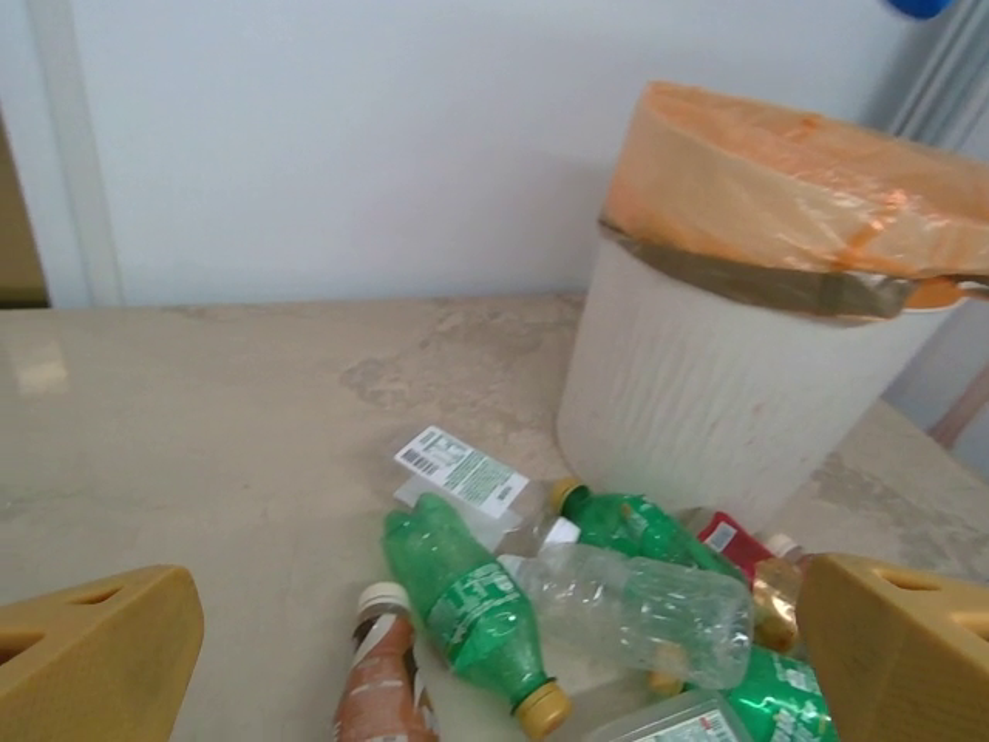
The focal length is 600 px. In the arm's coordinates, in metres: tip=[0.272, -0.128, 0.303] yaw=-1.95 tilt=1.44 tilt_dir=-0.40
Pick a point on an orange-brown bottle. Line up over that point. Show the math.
Orange-brown bottle: pixel (387, 704)
Spot straight below the gripper: below the picture
Offset right in the picture ≈ -0.005 m
Offset up in the picture ≈ 0.095 m
Picture right, in the arm's axes = (cos(yaw), sin(yaw)) = (cos(-1.95), sin(-1.95)) = (-0.370, -0.929)
Picture up, in the arm's axes = (-sin(yaw), cos(yaw)) = (0.929, -0.370)
Move = offset right · picture right + offset up · picture up = -0.005 · (-0.370, -0.929) + 0.095 · (0.929, -0.370) = (0.090, -0.031) m
Goal = tip + move = (0.272, -0.128) + (0.090, -0.031) = (0.362, -0.159) m
Length of the move = √(0.090² + (-0.031)²) = 0.095 m
Already lined up (within 0.02 m)? 0.095 ≥ 0.02, so no
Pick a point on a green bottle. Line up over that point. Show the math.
Green bottle: pixel (475, 611)
Spot straight below the gripper: below the picture
Offset right in the picture ≈ 0.037 m
Offset up in the picture ≈ 0.149 m
Picture right, in the arm's axes = (cos(yaw), sin(yaw)) = (cos(-1.95), sin(-1.95)) = (-0.370, -0.929)
Picture up, in the arm's axes = (-sin(yaw), cos(yaw)) = (0.929, -0.370)
Move = offset right · picture right + offset up · picture up = 0.037 · (-0.370, -0.929) + 0.149 · (0.929, -0.370) = (0.125, -0.090) m
Goal = tip + move = (0.272, -0.128) + (0.125, -0.090) = (0.397, -0.218) m
Length of the move = √(0.125² + (-0.090)²) = 0.154 m
Already lined up (within 0.02 m)? 0.154 ≥ 0.02, so no
